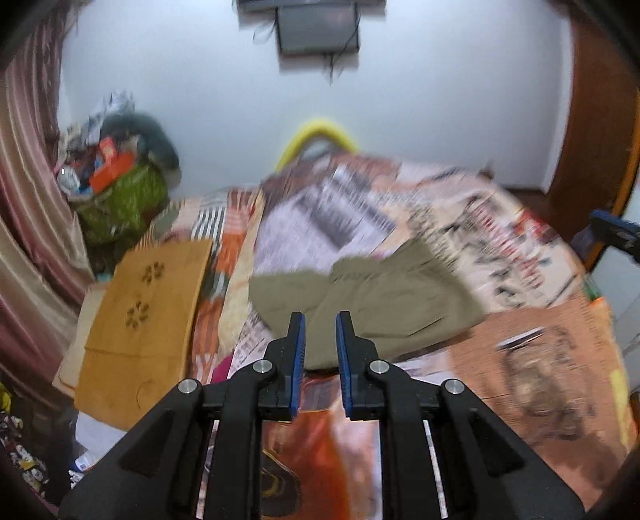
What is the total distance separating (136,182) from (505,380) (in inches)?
60.95

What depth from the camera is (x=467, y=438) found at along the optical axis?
43 mm

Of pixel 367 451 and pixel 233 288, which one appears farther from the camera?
pixel 233 288

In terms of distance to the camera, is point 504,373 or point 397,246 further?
point 397,246

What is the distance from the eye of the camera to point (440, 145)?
134.6cm

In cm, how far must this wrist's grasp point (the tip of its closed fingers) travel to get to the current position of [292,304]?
25.1

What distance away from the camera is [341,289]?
14.29 inches

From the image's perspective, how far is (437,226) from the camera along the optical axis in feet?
1.702

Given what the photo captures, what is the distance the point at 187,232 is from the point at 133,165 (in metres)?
0.766

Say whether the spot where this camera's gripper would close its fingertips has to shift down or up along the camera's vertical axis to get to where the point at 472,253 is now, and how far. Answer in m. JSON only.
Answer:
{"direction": "up", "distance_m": 0.044}

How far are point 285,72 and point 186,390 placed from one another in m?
1.377

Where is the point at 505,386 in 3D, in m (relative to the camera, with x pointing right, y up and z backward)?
(0.256, -0.180, -0.235)

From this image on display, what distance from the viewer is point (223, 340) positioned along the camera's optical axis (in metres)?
0.369

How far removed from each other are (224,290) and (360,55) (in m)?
1.282

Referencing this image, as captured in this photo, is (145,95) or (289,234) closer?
(289,234)

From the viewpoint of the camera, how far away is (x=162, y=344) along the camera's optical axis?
390 millimetres

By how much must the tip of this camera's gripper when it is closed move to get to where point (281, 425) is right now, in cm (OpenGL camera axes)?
(-4.9, -17.4, -12.1)

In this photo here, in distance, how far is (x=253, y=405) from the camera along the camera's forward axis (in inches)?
2.35

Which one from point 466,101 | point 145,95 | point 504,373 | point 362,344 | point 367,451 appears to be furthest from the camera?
point 466,101

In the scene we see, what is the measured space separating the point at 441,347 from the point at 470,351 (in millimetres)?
51

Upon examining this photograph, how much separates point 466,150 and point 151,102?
2030 mm

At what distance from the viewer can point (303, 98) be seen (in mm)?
1113

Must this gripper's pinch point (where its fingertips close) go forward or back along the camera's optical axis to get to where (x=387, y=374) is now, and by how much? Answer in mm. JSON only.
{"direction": "back", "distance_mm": 59}

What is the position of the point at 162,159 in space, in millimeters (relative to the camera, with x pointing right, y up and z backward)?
(-913, 565, -1116)

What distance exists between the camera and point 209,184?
1374mm

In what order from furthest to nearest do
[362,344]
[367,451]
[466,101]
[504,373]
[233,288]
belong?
[466,101] > [233,288] > [504,373] > [367,451] > [362,344]

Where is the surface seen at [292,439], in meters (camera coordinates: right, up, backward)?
(-0.033, -0.208, -0.225)
